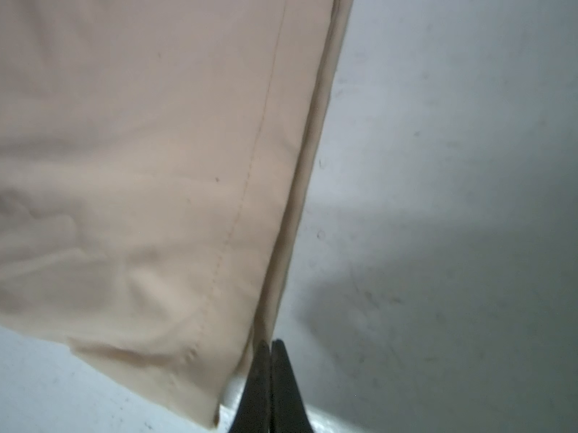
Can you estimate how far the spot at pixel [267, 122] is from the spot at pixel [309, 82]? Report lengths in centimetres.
2.9

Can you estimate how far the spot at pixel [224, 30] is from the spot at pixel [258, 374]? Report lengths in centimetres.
15.8

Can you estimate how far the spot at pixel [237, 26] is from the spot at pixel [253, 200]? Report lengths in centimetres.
9.4

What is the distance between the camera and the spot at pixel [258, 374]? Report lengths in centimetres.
7.4

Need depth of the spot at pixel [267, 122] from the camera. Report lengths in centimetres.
12.4

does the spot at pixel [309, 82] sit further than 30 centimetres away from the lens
no

